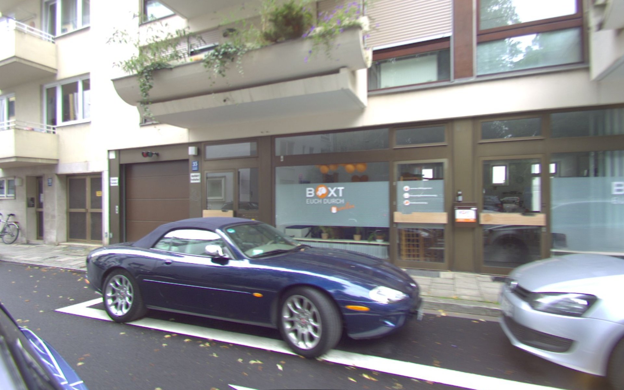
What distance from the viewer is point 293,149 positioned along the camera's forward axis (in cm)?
861

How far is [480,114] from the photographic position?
5784 mm

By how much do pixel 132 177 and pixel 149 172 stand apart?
0.68m

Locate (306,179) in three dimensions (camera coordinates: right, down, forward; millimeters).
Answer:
(-13, -396, 9426)

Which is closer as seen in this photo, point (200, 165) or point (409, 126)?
point (409, 126)

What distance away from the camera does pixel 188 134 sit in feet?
27.5

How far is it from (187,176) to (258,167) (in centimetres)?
234

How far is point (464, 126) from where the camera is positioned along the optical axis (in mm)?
5904

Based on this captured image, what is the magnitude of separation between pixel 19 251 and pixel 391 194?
1129 cm

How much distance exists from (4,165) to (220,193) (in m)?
7.65

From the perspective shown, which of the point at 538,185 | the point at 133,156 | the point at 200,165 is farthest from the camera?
the point at 538,185

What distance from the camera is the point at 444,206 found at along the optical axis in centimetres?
613

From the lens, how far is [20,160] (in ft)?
31.7

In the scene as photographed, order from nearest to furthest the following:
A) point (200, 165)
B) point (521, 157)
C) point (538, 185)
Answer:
point (521, 157) → point (200, 165) → point (538, 185)

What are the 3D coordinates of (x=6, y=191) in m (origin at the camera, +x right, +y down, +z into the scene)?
(-12.91, -0.09, 13.92)

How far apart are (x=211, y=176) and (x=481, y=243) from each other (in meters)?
6.49

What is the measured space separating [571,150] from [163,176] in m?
9.19

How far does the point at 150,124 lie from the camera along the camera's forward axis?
29.4 ft

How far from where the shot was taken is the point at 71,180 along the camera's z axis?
35.7ft

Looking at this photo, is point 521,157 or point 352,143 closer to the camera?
point 521,157

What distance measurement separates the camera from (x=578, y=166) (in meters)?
11.6

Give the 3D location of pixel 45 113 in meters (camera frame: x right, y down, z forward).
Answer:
(-8.92, -2.67, 11.07)

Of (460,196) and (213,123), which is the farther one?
(213,123)
